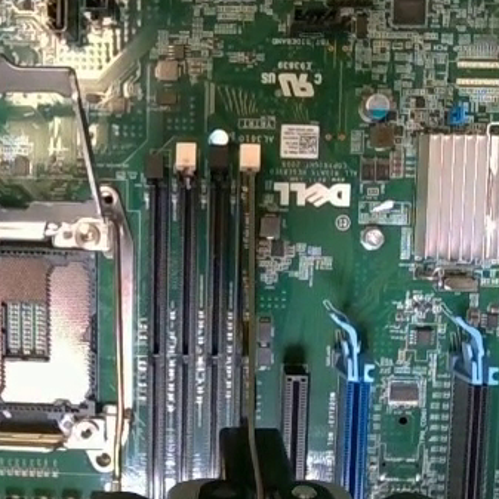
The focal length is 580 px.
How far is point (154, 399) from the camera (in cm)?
20.9
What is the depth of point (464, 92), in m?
0.20
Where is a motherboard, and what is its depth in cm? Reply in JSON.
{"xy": [139, 184], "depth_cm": 20.5}
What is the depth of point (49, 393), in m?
0.21
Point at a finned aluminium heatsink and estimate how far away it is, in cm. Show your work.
Pixel: (489, 199)
Opposite edges: (488, 260), (490, 136)
Span in the image = sqrt((490 - 488)**2 + (260 - 136)**2) = 124 px
Real span ~ 4.1 cm
Distance from the camera = focal length * real span / span in the image = 580 * 4.1 / 124 = 19.2 cm
